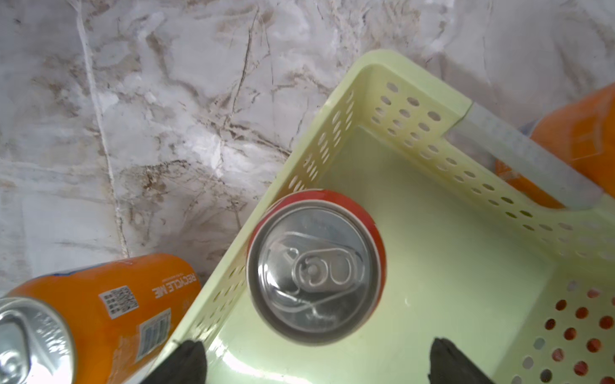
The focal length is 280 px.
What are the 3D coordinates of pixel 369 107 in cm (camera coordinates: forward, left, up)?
(20.1, -4.4, 5.6)

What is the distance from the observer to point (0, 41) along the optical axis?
26.5cm

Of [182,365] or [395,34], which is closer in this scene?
[182,365]

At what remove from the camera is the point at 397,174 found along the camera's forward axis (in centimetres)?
22.8

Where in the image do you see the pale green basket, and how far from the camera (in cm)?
[488, 275], 21.7 cm

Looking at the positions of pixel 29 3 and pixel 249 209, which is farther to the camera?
pixel 29 3

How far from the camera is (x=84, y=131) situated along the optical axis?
0.253 m

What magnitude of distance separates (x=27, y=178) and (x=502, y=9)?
1.413 ft

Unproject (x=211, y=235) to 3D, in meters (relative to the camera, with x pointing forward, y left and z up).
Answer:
(0.237, 0.079, -0.034)

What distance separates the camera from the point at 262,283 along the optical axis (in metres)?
0.117

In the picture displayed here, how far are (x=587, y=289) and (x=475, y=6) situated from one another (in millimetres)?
222

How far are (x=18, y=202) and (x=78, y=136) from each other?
72mm

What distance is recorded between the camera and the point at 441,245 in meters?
0.221

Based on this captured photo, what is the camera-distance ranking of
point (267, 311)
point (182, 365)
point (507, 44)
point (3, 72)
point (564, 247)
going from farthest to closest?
point (3, 72) → point (507, 44) → point (564, 247) → point (267, 311) → point (182, 365)

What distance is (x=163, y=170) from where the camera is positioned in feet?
0.804

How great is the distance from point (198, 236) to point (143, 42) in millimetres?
168

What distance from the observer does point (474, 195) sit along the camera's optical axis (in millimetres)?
212

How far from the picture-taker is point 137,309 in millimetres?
155
